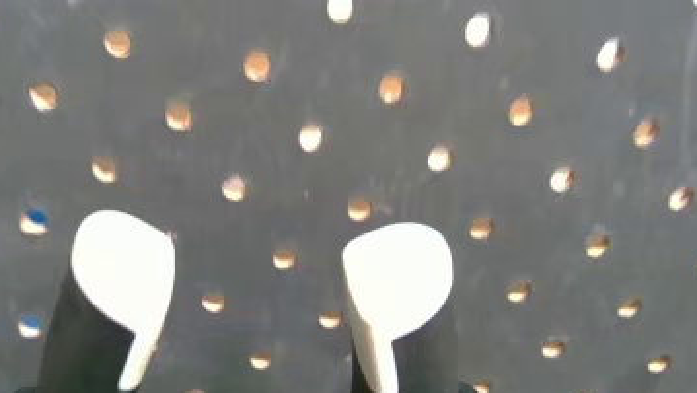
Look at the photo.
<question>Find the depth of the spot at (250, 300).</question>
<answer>About 13.4 cm</answer>
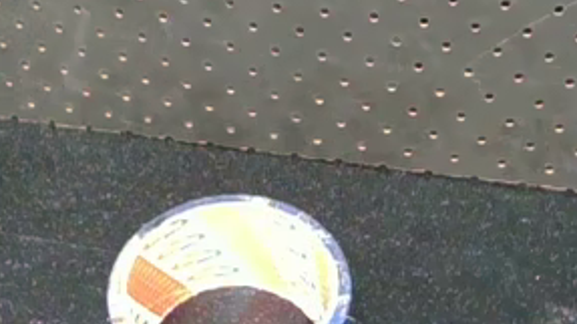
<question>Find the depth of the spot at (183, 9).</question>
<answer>About 36.0 cm</answer>
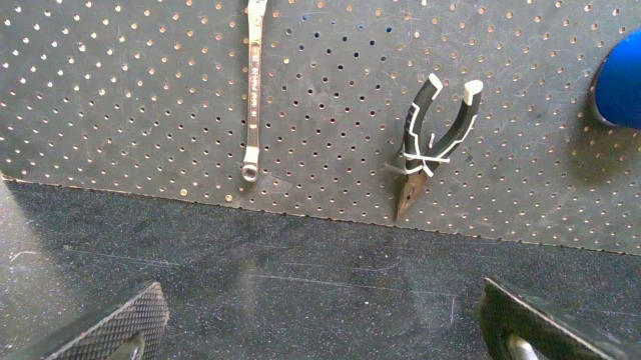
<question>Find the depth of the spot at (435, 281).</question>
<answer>About 32.3 cm</answer>
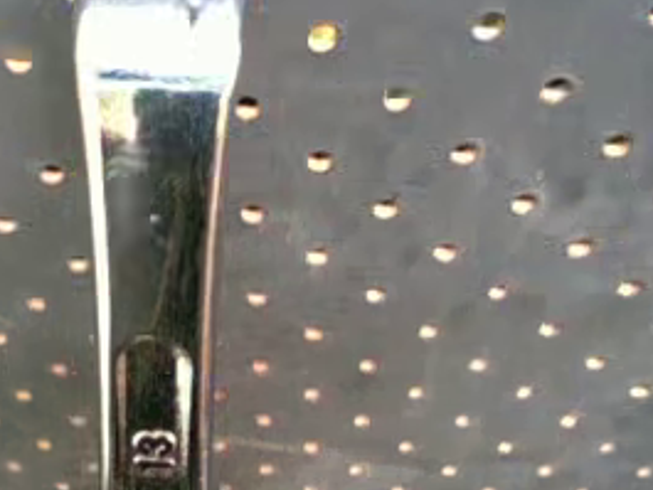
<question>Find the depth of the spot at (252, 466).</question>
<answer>About 24.0 cm</answer>
